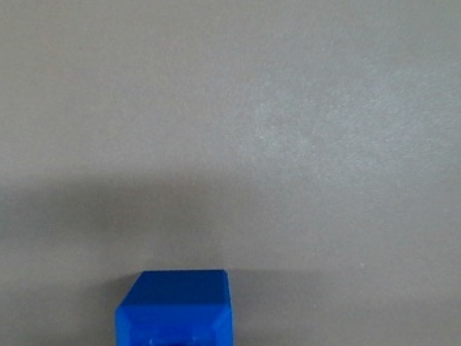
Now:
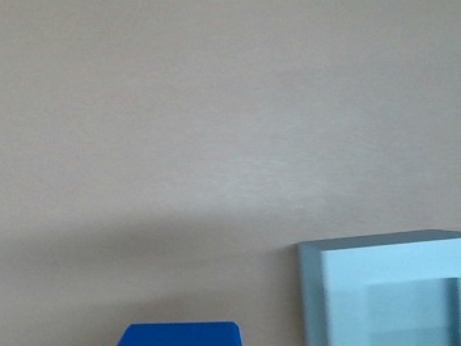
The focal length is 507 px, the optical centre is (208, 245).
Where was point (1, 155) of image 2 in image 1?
out of view
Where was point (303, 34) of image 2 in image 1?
out of view
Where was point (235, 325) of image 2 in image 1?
moved
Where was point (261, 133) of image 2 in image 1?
out of view
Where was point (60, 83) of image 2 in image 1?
out of view
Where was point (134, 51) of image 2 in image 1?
out of view
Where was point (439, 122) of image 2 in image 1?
out of view
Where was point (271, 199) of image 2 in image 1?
out of view
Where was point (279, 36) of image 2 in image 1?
out of view
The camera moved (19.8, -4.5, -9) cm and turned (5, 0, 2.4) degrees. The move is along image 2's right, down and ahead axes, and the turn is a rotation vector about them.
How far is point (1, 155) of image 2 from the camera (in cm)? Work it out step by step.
In image 1: out of view, so can't triangulate
Estimated depth ≈ 33.6 cm
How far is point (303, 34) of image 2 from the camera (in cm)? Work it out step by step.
In image 1: out of view, so can't triangulate
Estimated depth ≈ 32.7 cm
